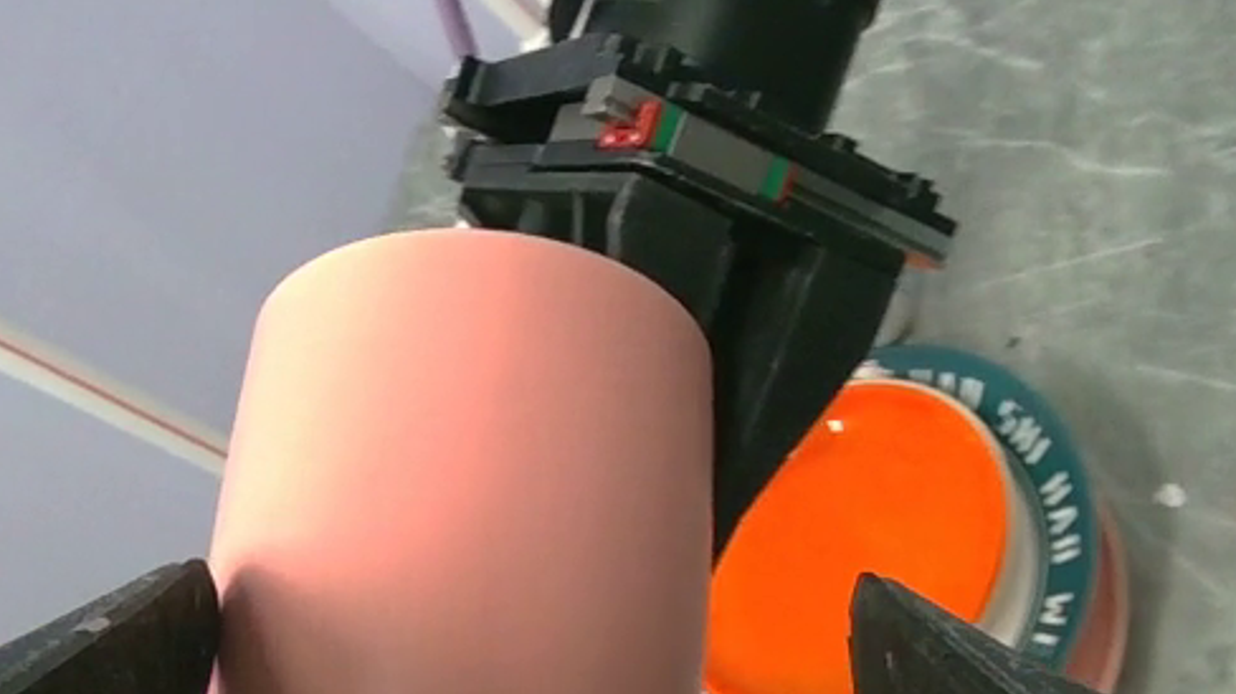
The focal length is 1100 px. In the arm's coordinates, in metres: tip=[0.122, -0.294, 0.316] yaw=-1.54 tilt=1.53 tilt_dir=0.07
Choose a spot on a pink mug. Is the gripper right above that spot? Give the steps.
Pink mug: at (464, 525)
Where the gripper would land: (532, 596)
Offset right in the picture ≈ -0.001 m
Offset up in the picture ≈ 0.006 m
Picture right, in the arm's axes = (cos(yaw), sin(yaw)) = (cos(-1.54), sin(-1.54)) = (0.031, -1.000)
Picture up, in the arm's axes = (-sin(yaw), cos(yaw)) = (1.000, 0.031)
Move = offset right · picture right + offset up · picture up = -0.001 · (0.031, -1.000) + 0.006 · (1.000, 0.031) = (0.006, 0.001) m
Goal = tip + move = (0.122, -0.294) + (0.006, 0.001) = (0.128, -0.293) m
Distance to move = √(0.006² + 0.001²) = 0.006 m
Lined up (within 0.02 m)? 0.006 < 0.02, so yes
